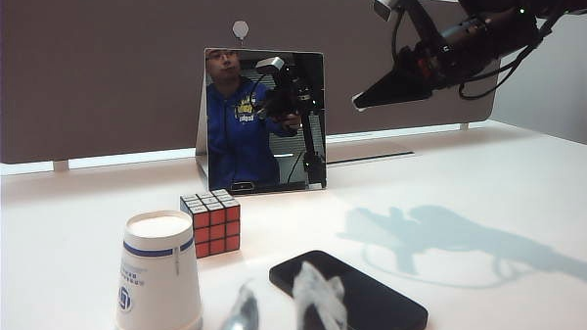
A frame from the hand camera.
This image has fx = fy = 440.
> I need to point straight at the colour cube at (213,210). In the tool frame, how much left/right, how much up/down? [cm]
Go 11.7cm left and 24.5cm down.
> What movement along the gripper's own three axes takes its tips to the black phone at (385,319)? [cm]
Go 6.7cm right, 27.2cm down and 21.3cm forward.
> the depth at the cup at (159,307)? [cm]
Around 35.6cm.
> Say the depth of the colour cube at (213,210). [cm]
Maybe 50.9cm.
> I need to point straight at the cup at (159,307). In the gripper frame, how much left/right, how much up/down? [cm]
You'd move 12.1cm left and 21.6cm down.
